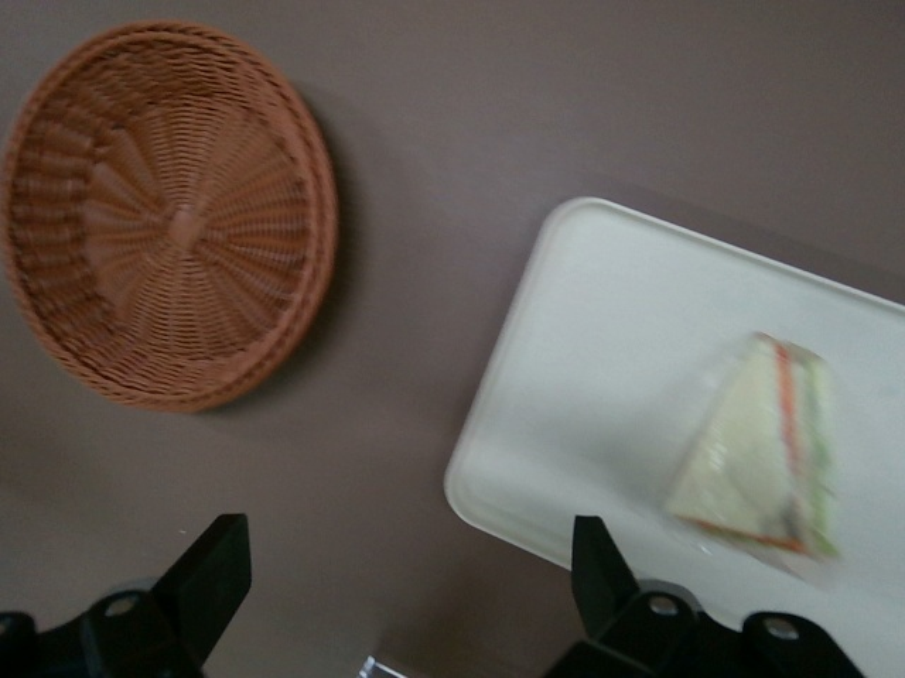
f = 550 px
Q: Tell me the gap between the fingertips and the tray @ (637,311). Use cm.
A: 28 cm
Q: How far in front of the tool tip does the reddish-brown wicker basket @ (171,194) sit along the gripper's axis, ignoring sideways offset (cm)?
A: 32 cm
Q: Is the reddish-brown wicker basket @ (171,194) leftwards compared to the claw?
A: yes
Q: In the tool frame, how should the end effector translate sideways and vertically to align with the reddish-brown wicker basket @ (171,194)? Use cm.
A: 22 cm left, then 13 cm up
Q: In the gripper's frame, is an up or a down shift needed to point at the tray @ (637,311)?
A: up
